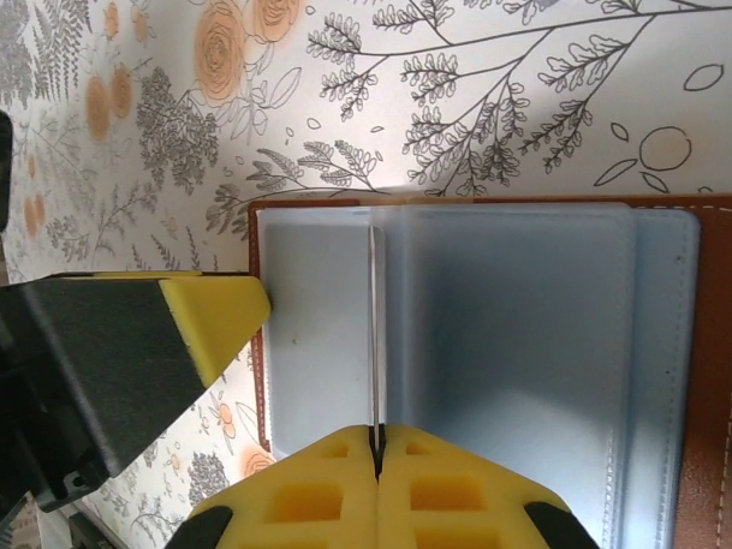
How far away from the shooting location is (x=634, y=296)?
9.1 centimetres

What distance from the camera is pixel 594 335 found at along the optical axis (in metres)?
0.097

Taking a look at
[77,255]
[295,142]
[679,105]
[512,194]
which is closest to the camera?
[679,105]

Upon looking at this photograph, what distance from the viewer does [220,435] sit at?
0.781ft

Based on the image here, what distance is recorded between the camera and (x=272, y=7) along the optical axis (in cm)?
16.8

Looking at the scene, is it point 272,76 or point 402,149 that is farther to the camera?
point 272,76

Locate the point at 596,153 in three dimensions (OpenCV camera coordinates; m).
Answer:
(0.051, -0.027, 0.102)

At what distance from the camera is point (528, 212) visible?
10.2cm

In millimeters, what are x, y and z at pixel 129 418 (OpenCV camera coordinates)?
(-68, 41, 134)

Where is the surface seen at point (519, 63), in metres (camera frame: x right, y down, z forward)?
(0.037, -0.050, 0.110)

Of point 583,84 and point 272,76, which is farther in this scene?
point 272,76

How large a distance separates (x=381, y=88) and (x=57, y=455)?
14.4cm

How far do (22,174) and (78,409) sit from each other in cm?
42.3

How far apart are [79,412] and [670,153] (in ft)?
0.520

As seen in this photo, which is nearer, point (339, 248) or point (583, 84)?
point (583, 84)

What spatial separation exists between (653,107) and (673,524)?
0.085 meters

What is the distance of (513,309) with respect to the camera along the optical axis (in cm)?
10.7

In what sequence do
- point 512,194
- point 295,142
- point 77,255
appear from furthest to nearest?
point 77,255, point 295,142, point 512,194

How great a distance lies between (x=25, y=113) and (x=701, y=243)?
502mm

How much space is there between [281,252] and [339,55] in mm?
67

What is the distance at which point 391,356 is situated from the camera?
13.0cm

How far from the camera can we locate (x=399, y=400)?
133 mm

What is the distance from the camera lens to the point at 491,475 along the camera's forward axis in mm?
70
